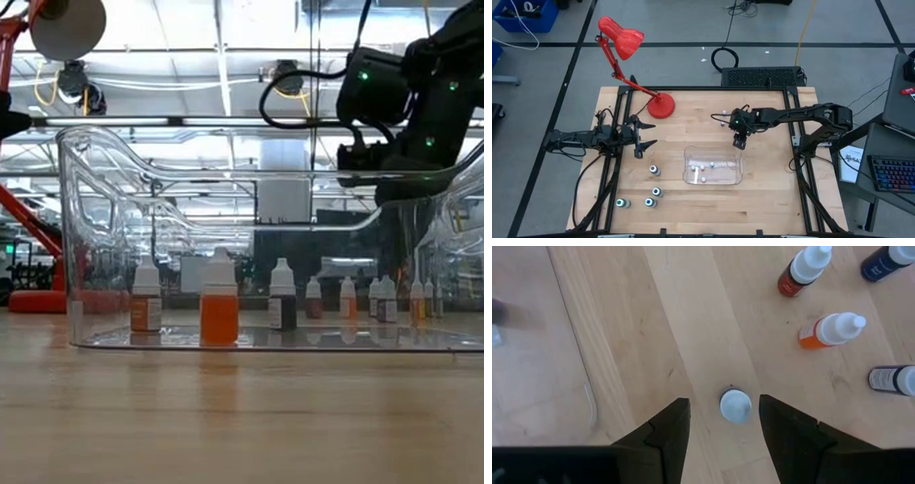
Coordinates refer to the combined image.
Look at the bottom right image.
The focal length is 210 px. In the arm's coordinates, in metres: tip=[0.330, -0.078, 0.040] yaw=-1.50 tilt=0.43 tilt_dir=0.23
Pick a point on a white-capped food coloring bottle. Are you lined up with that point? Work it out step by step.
White-capped food coloring bottle: at (736, 404)
Going straight down, the gripper lands at: (724, 401)
Error right in the picture ≈ 0.007 m
Error up in the picture ≈ -0.001 m
Picture right, in the arm's axes = (cos(yaw), sin(yaw)) = (cos(-1.50), sin(-1.50)) = (0.071, -0.997)
Picture up, in the arm's axes = (-sin(yaw), cos(yaw)) = (0.997, 0.071)
Move = error right * picture right + error up * picture up = 0.007 * (0.071, -0.997) + (-0.001) * (0.997, 0.071) = (-0.001, -0.007) m
Target = tip + move = (0.330, -0.078) + (-0.001, -0.007) = (0.329, -0.085) m
Length of the move = sqrt((-0.001)^2 + (-0.007)^2) = 0.007 m
Lined up (within 0.02 m)? 0.007 < 0.02, so yes
